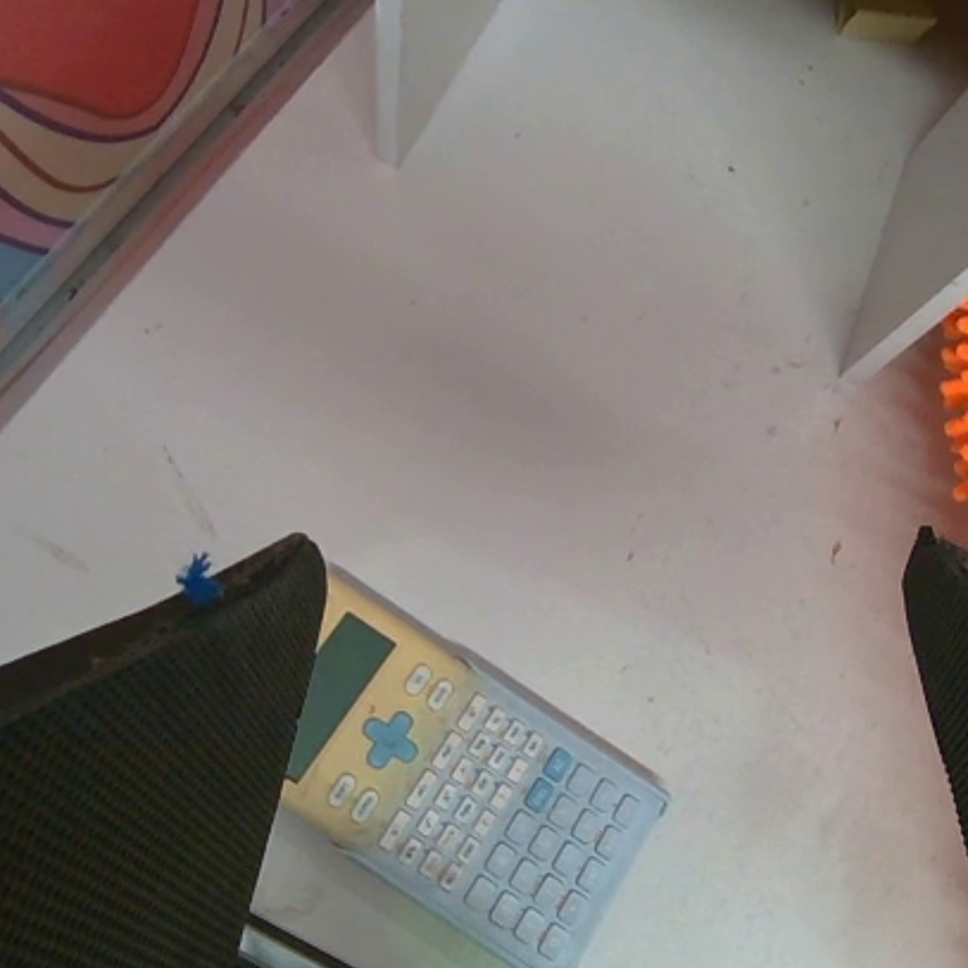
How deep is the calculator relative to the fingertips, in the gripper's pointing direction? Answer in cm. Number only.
4.7
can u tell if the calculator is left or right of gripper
left
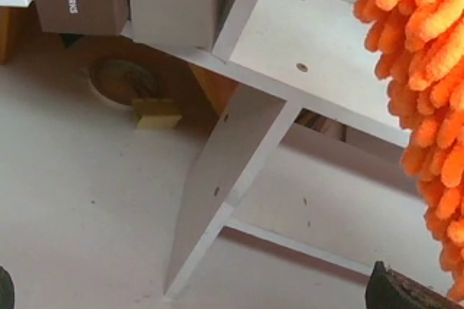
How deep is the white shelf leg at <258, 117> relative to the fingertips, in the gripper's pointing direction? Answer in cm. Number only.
22.5
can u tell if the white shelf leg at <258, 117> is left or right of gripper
right
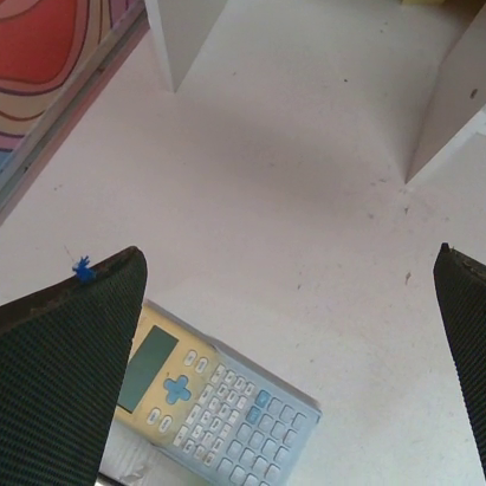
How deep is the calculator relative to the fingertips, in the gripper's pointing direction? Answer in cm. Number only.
1.5
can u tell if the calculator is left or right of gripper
left
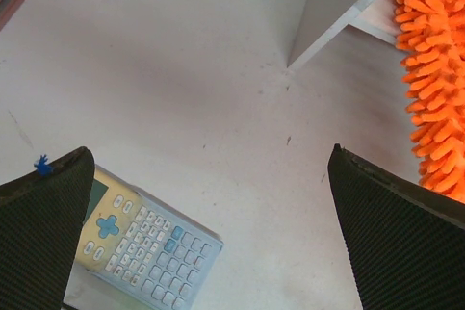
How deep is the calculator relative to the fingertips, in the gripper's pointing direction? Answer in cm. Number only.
4.3
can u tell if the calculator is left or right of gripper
left
